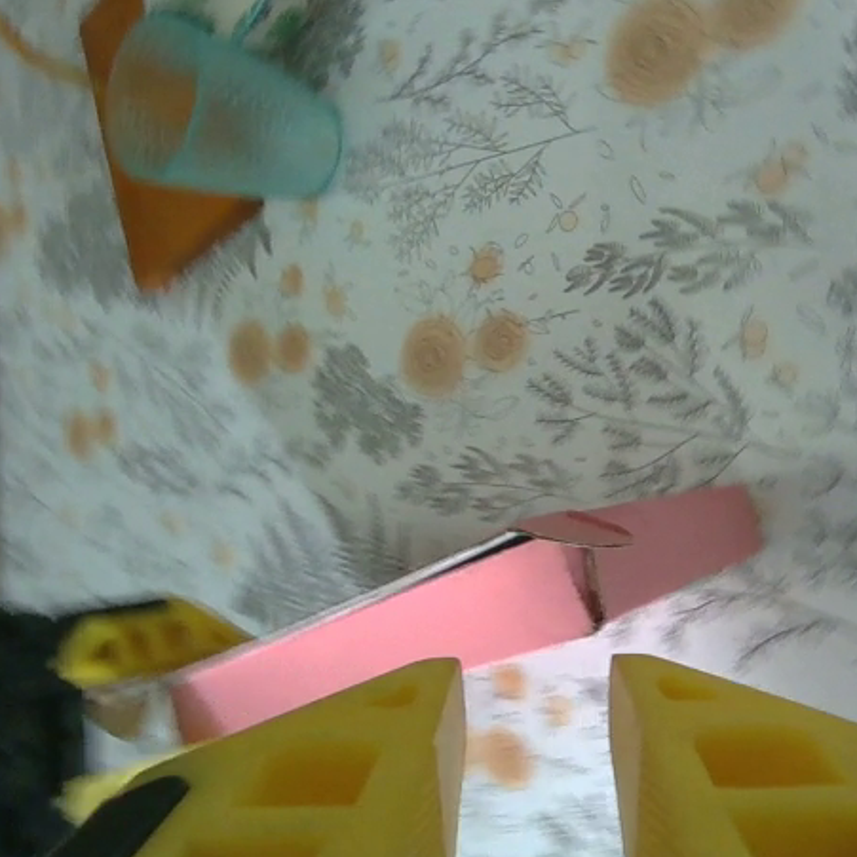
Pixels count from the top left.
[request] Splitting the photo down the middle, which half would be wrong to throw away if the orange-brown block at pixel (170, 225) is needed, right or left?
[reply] Left.
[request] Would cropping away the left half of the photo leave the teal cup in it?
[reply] No.
